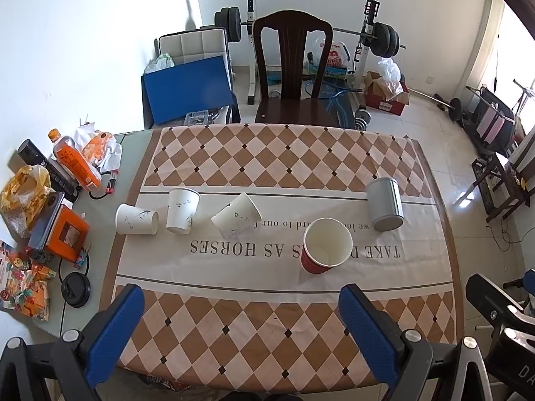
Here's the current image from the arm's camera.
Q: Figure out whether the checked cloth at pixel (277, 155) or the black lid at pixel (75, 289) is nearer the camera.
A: The black lid
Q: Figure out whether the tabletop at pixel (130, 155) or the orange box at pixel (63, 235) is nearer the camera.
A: The orange box
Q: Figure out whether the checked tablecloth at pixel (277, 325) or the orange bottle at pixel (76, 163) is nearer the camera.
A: The checked tablecloth
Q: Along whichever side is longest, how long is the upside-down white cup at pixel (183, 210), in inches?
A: 3.9 inches
